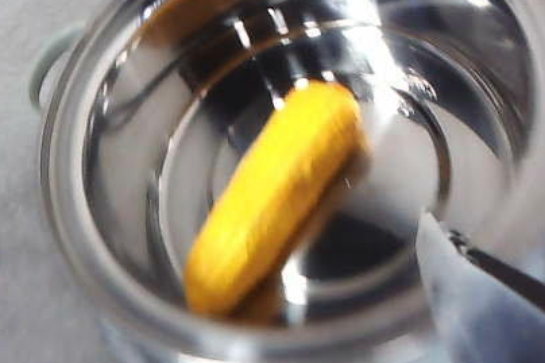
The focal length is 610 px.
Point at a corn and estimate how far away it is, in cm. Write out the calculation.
Location: (308, 138)
Edges: (232, 175), (301, 220)
Span in pixels = sqrt((301 - 232)^2 + (220 - 175)^2) = 82 px
Physical span ≈ 4.1 cm
Distance = focal length * physical span / span in pixels = 610 * 4.1 / 82 = 30.5 cm
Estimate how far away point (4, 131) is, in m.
0.511
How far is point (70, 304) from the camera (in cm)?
40.2
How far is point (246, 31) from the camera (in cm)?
36.3
